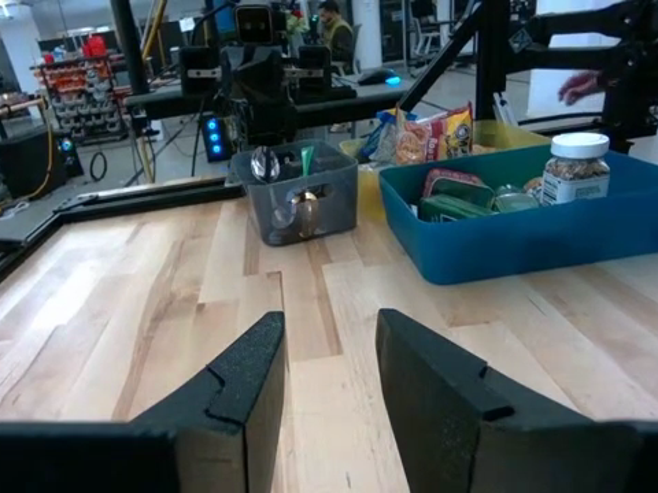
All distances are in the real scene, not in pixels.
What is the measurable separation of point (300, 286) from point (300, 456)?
203 millimetres

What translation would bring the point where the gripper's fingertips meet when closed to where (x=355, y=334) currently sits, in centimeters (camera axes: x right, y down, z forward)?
(2.1, 5.3, 26.2)

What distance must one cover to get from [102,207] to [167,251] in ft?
0.801

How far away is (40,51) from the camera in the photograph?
13.924ft

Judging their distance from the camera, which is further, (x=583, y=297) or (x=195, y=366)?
(x=583, y=297)

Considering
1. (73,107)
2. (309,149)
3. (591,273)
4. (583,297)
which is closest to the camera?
(583,297)

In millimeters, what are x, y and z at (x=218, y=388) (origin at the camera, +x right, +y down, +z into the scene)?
(-17, 21, 66)

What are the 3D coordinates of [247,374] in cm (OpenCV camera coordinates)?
(-1.3, 2.1, 7.1)

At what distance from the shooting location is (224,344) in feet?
1.232

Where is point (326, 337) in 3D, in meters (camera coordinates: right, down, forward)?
(-0.003, 0.076, 0.371)

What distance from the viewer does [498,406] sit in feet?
0.209

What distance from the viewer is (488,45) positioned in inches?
27.69

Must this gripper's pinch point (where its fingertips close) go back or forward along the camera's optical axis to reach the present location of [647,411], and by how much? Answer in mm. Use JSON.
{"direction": "forward", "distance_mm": 169}

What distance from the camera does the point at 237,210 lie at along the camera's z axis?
679 mm

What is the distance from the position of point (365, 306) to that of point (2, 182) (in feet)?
15.432

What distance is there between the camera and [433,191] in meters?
0.510

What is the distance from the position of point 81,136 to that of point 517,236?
5.282 m

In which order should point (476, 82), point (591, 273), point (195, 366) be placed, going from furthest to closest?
1. point (476, 82)
2. point (591, 273)
3. point (195, 366)

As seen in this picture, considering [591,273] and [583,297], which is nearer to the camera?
[583,297]

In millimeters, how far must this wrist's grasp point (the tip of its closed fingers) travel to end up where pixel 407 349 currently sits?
29

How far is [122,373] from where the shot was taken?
352mm

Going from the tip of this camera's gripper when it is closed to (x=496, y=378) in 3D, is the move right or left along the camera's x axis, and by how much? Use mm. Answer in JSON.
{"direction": "right", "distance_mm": 26}

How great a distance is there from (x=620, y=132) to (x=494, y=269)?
0.548m

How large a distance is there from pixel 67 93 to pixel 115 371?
5151 millimetres

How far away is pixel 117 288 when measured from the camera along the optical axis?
486 millimetres

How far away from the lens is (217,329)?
398 millimetres

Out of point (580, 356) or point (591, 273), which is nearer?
point (580, 356)
